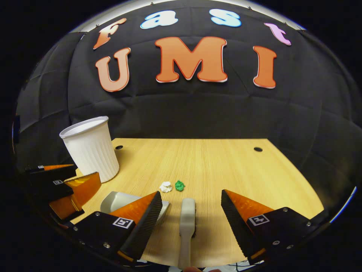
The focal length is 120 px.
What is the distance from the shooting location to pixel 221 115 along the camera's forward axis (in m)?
0.598

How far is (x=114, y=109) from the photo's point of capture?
1.985 ft

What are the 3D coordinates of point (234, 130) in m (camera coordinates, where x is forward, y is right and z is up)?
(0.649, 0.305, 0.037)

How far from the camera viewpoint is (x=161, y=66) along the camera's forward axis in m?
0.465

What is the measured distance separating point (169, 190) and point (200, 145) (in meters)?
0.381

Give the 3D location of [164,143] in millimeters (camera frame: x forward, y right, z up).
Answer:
(744, -100, -52)

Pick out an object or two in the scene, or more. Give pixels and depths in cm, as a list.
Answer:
- green wad (179, 186): 37.6 cm
- white broom (187, 219): 22.6 cm
- bin (90, 147): 31.5 cm

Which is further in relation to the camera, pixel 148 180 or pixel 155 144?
pixel 155 144

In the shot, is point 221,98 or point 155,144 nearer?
point 221,98

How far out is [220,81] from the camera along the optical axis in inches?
18.86

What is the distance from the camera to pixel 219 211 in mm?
278

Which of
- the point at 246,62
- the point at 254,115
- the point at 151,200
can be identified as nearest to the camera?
the point at 151,200

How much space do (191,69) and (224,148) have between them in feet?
1.621

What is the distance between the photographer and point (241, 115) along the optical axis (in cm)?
58.6

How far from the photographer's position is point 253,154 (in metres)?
0.567

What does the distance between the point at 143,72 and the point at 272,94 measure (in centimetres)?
67.8

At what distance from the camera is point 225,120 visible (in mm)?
613

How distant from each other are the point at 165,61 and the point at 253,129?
24.94 inches
